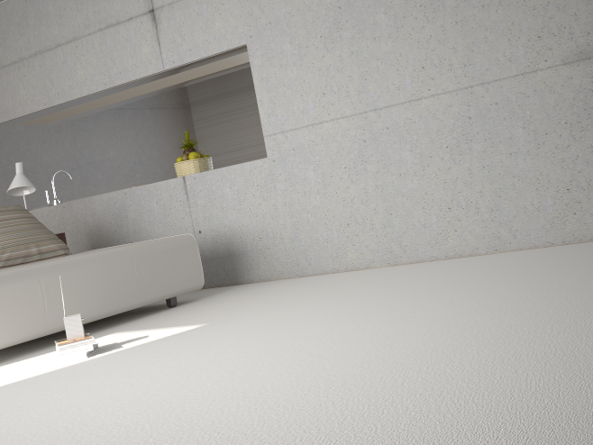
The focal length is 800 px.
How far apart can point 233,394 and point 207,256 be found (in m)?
4.26

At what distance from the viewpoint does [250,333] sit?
4.13 metres

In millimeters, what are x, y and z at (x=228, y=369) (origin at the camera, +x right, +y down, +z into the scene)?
(-274, 598, 3314)

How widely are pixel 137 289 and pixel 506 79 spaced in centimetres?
296

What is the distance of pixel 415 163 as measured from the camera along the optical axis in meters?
5.80

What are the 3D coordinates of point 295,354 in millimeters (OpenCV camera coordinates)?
(-3, 546, 3351)

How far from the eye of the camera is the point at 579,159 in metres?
5.12

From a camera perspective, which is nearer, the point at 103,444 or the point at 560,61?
the point at 103,444

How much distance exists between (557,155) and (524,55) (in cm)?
71

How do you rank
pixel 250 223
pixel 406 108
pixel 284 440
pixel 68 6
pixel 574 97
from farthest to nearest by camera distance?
1. pixel 68 6
2. pixel 250 223
3. pixel 406 108
4. pixel 574 97
5. pixel 284 440

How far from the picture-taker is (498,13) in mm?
5297

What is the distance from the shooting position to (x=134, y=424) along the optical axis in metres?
2.71

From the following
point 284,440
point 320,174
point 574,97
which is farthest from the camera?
point 320,174

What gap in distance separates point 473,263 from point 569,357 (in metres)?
2.81

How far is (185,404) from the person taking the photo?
2848 millimetres

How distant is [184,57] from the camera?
6.94 meters

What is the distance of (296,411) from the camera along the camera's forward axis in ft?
8.08

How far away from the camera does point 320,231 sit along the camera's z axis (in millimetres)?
6368

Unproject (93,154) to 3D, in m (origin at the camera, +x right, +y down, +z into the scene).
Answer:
(-2.68, -0.91, 10.74)

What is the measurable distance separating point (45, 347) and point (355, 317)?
2.28 metres

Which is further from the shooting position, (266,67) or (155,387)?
(266,67)

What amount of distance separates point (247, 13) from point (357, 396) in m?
4.64

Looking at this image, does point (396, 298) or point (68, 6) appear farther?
point (68, 6)
